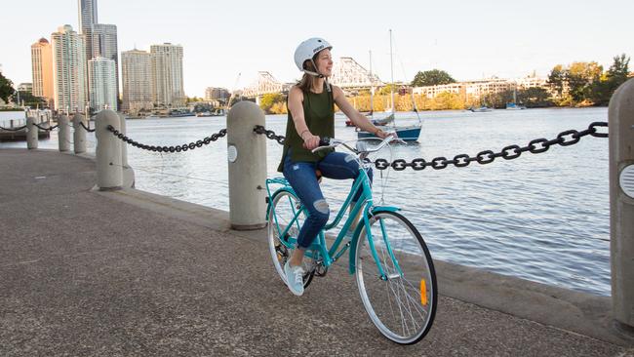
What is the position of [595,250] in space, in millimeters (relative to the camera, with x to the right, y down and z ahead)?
(4100, 1056, 9328)

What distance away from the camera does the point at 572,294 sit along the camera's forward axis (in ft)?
12.8

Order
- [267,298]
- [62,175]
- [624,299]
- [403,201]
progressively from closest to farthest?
[624,299]
[267,298]
[62,175]
[403,201]

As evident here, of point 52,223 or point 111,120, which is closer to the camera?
point 52,223

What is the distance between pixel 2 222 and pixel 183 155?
3129 centimetres

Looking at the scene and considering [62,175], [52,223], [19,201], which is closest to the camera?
[52,223]

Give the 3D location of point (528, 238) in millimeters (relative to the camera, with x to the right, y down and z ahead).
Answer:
(3419, 971, 10258)

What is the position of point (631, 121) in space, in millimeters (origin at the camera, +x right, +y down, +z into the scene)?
(1566, -284, 3154)

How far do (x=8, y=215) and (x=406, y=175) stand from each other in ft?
55.5

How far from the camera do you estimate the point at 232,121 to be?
6.39 meters

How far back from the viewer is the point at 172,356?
10.2ft

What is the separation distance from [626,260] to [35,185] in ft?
32.2

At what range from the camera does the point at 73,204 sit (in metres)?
8.44

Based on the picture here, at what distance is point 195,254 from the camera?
5363mm

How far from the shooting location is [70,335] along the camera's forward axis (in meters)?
3.42

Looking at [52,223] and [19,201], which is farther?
[19,201]

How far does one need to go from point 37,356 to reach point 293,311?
55.5 inches

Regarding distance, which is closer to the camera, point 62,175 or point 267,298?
point 267,298

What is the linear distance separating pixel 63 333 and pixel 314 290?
1571mm

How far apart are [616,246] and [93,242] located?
451 cm

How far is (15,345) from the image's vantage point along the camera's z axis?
3.27m

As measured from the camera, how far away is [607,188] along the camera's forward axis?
18688mm

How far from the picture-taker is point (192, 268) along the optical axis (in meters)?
4.86
